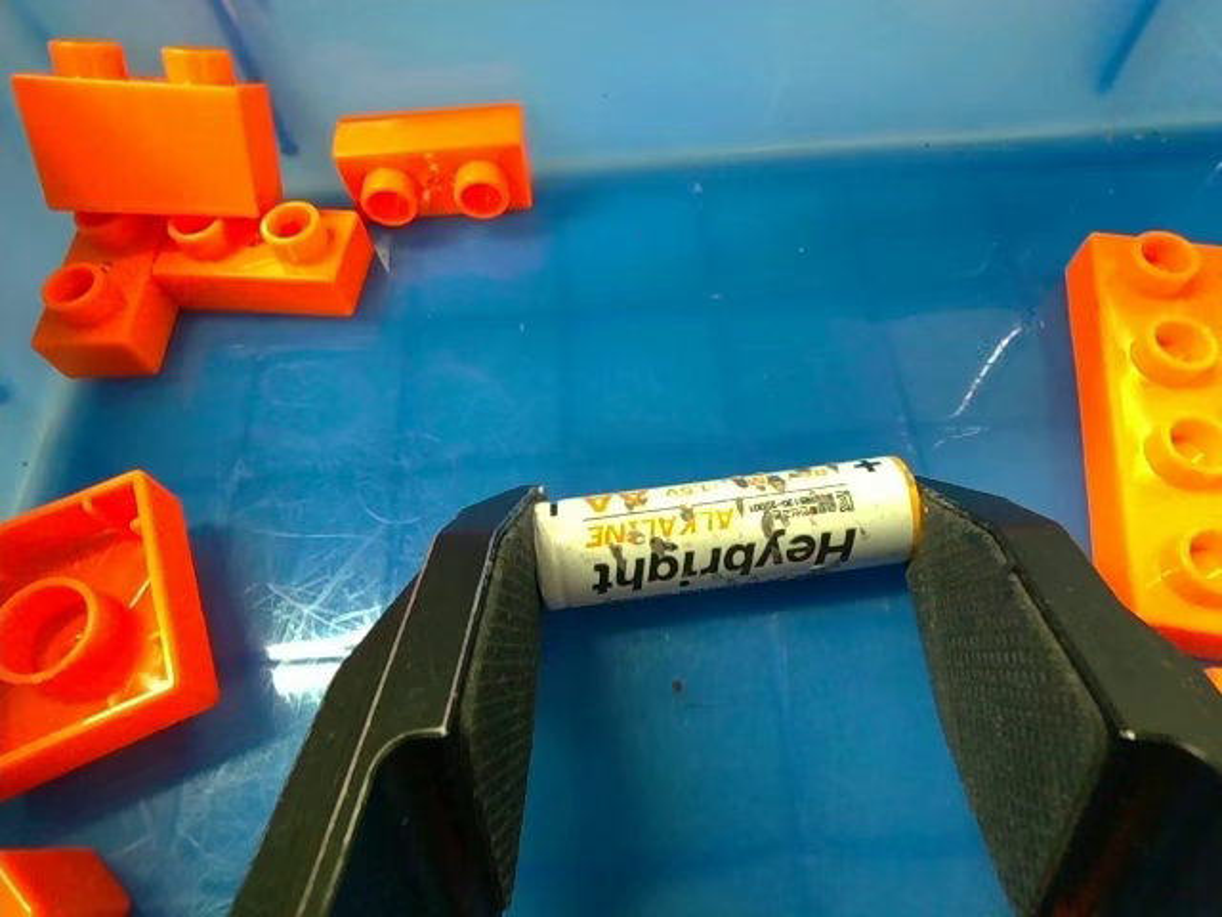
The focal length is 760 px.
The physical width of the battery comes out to 0.013 m.
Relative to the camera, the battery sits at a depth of 0.095 m.
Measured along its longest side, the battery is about 0.048 m.
